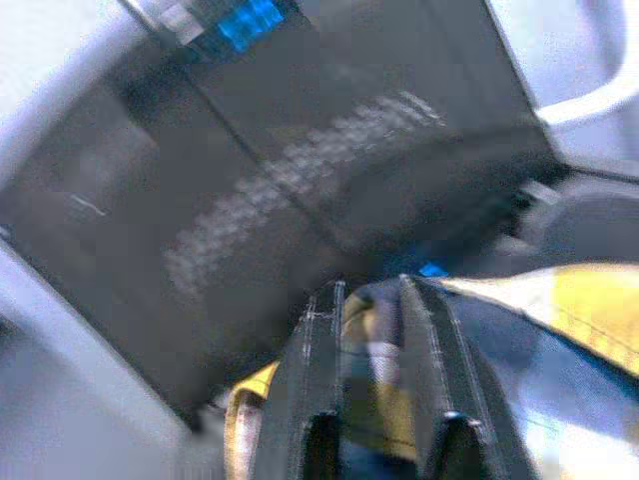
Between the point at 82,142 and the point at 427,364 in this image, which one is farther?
the point at 82,142

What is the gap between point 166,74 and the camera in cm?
25.7

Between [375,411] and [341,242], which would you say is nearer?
[375,411]

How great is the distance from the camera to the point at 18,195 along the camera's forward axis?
10.49 inches

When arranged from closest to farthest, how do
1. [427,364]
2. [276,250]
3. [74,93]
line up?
[427,364]
[74,93]
[276,250]

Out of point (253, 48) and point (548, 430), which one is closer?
point (548, 430)

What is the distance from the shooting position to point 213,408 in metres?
0.351

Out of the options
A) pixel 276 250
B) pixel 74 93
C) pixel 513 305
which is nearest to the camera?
pixel 513 305

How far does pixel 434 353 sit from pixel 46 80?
0.284m

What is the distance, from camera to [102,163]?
0.269m

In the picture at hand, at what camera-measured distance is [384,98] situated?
12.05 inches

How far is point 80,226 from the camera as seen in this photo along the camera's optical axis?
280 mm

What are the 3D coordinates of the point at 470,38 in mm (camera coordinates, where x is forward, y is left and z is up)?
(308, -112, 152)

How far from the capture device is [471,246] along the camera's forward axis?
0.366 meters

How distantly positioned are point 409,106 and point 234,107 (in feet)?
0.439

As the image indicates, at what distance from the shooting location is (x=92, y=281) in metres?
0.294

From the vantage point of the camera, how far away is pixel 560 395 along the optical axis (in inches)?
3.85

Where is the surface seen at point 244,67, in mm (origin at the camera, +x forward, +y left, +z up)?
(268, 52, 113)

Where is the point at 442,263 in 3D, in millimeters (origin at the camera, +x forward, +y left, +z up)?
(367, -108, -22)

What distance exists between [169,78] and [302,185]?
11.6 centimetres

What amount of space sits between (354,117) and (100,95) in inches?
6.73

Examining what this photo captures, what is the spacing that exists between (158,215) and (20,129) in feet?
0.315

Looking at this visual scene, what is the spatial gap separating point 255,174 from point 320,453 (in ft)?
0.821
